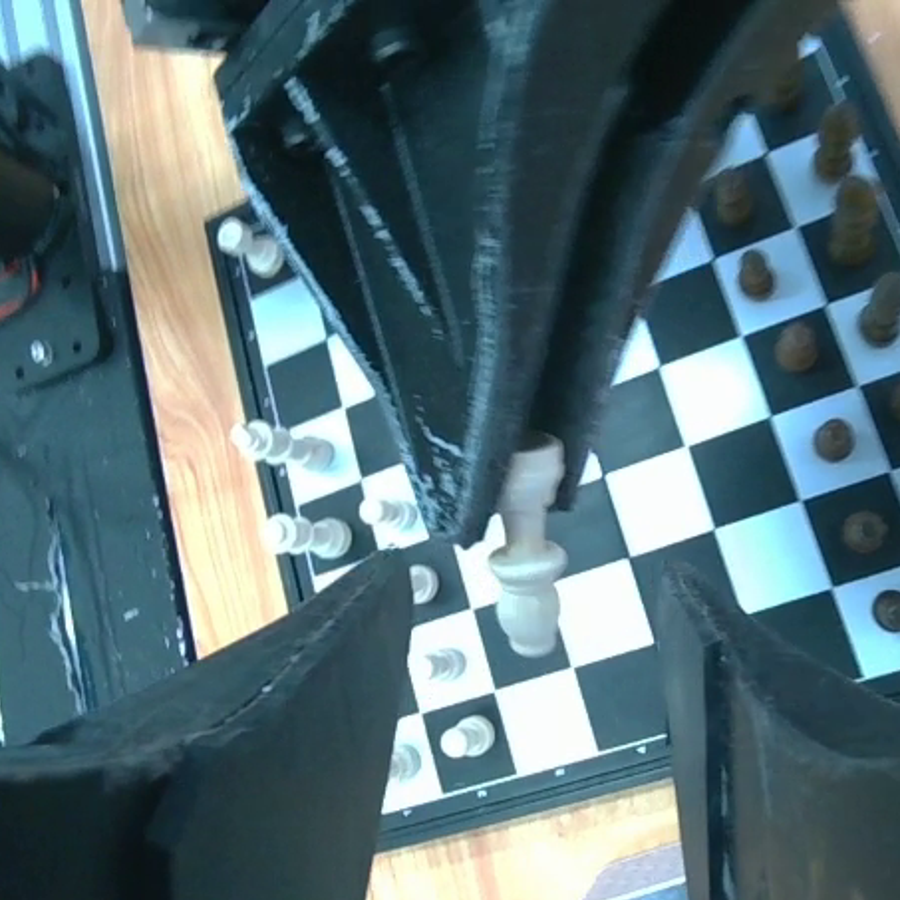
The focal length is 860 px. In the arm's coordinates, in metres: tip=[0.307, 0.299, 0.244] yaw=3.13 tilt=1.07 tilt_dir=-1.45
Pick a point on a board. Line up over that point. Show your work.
Board: pixel (712, 491)
Spot straight below the gripper: (544, 577)
Offset right in the image ≈ 0.017 m
Offset up in the image ≈ 0.044 m
Image right, in the arm's axes = (cos(yaw), sin(yaw)) = (cos(3.13), sin(3.13)) = (-1.000, 0.012)
Image up, in the arm's axes = (-sin(yaw), cos(yaw)) = (-0.012, -1.000)
Move = offset right * image right + offset up * image up = 0.017 * (-1.000, 0.012) + 0.044 * (-0.012, -1.000) = (-0.018, -0.044) m
Target = tip + move = (0.307, 0.299) + (-0.018, -0.044) = (0.289, 0.255) m
Length of the move = sqrt((-0.018)^2 + (-0.044)^2) = 0.048 m
Lined up before the move (within 0.02 m)? 0.048 >= 0.02, so no
